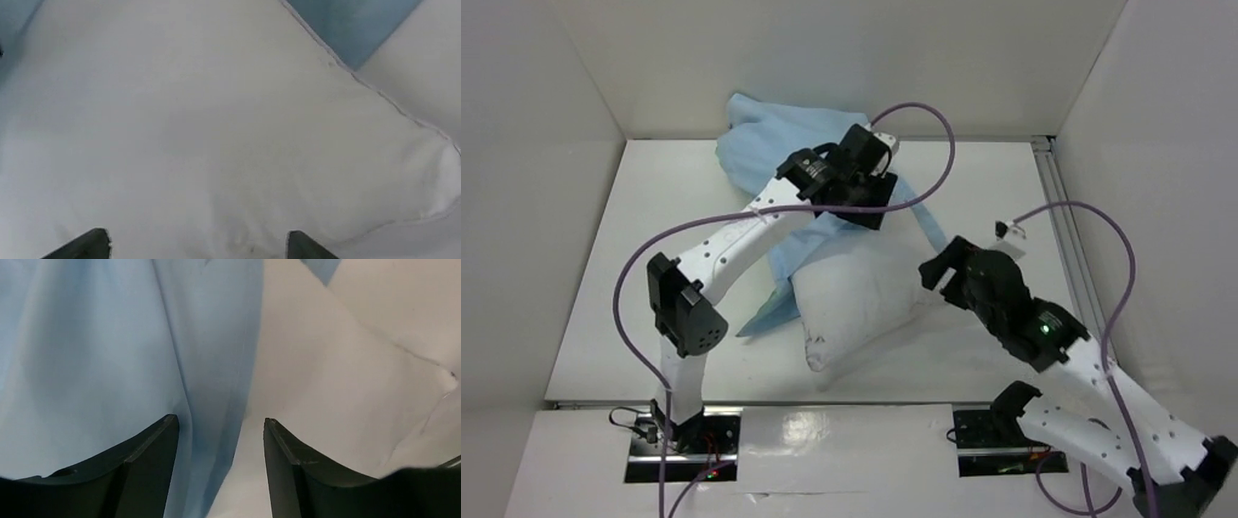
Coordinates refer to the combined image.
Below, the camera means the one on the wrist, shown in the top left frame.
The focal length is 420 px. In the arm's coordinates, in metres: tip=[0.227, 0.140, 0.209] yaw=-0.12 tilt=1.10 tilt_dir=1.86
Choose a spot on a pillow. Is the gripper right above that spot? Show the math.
Pillow: pixel (214, 117)
Where the gripper would land: (364, 233)
Gap right in the picture ≈ -0.037 m
Gap up in the picture ≈ 0.063 m
Picture right, in the arm's axes = (cos(yaw), sin(yaw)) = (cos(-0.12), sin(-0.12)) = (0.993, -0.120)
Picture up, in the arm's axes = (-sin(yaw), cos(yaw)) = (0.120, 0.993)
Move = gap right · picture right + gap up · picture up = -0.037 · (0.993, -0.120) + 0.063 · (0.120, 0.993) = (-0.029, 0.067) m
Goal = tip + move = (0.227, 0.140) + (-0.029, 0.067) = (0.198, 0.207) m
Length of the move = √((-0.029)² + 0.067²) = 0.073 m
Lined up (within 0.02 m)? 0.073 ≥ 0.02, so no
